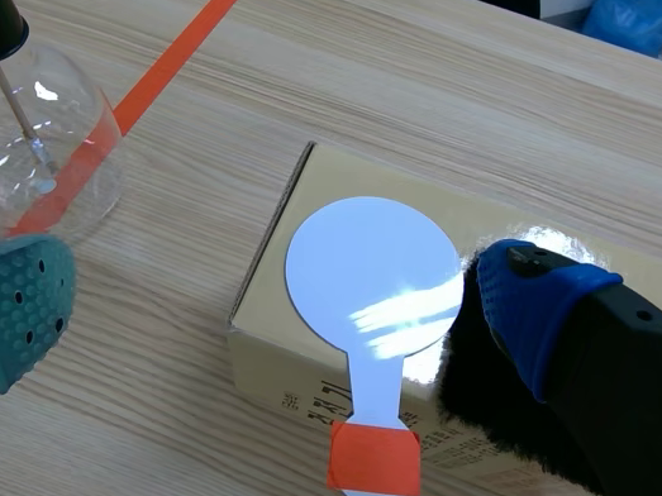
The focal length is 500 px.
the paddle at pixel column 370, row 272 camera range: 19.2 centimetres
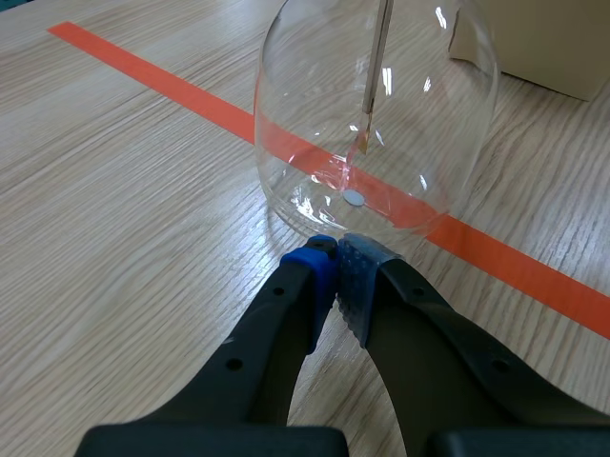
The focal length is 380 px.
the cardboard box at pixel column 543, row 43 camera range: 23.2 centimetres
